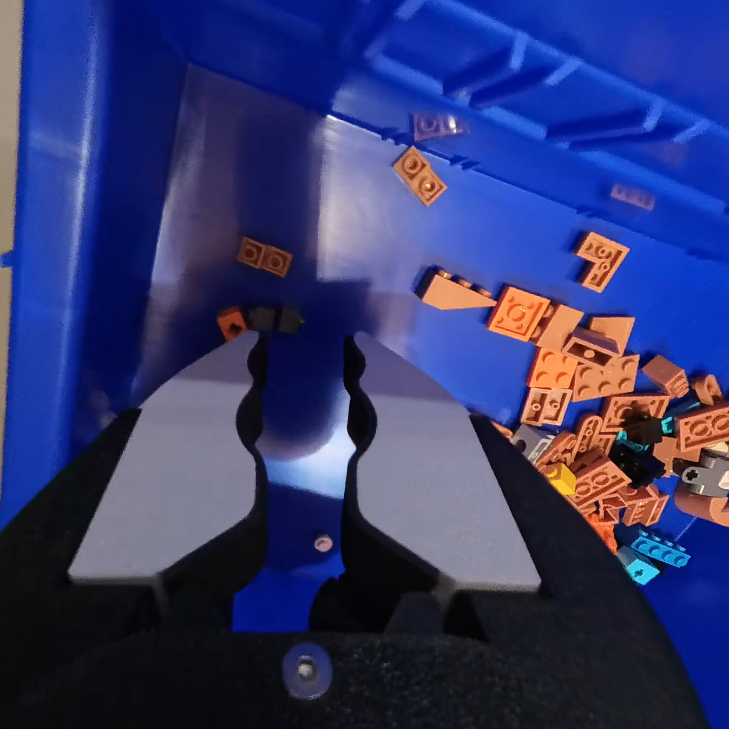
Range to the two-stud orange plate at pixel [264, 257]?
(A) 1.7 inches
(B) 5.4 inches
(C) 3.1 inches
B
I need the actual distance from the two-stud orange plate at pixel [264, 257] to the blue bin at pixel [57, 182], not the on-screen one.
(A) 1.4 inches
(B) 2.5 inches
B
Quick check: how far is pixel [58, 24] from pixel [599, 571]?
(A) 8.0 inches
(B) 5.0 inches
B
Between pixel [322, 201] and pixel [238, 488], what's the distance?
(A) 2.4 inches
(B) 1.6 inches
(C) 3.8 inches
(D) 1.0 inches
C
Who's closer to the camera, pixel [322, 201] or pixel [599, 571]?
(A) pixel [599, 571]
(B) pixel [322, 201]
A
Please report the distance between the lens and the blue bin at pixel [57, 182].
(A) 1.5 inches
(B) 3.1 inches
B
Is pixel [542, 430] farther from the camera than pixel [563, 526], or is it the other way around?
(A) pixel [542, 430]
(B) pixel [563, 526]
A
